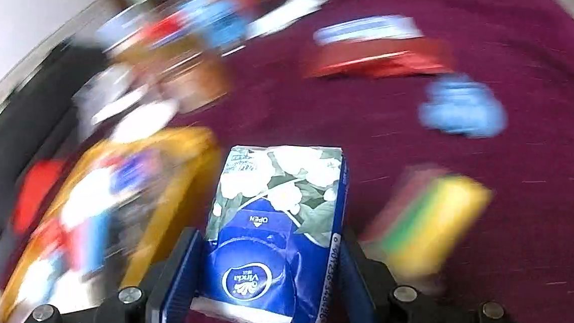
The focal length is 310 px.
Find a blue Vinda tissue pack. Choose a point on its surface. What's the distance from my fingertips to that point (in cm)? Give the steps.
Where the fingertips would meet: pixel (270, 237), depth ~ 12.9 cm
Blue Vinda tissue pack: pixel (279, 232), depth ~ 10.7 cm
Forward = object depth - fingertip depth = 10.7 - 12.9 = -2.2 cm
Right of the fingertips ~ 0.3 cm
Down from the fingertips ~ -0.8 cm
Straight-line distance = sqrt(forward**2 + right**2 + down**2) = sqrt((-2.2)**2 + 0.3**2 + (-0.8)**2) = 2.4 cm
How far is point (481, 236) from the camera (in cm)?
17.7
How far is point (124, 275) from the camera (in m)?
0.24
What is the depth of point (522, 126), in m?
0.22
